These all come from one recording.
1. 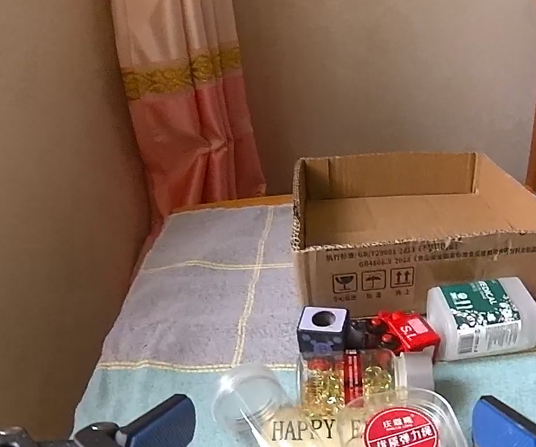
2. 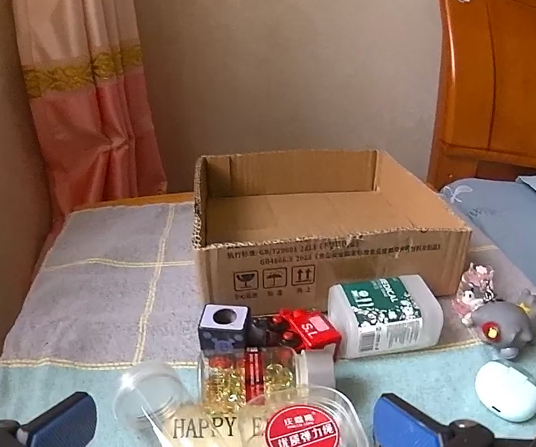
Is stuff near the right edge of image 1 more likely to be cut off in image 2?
No.

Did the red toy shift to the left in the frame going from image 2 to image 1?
No.

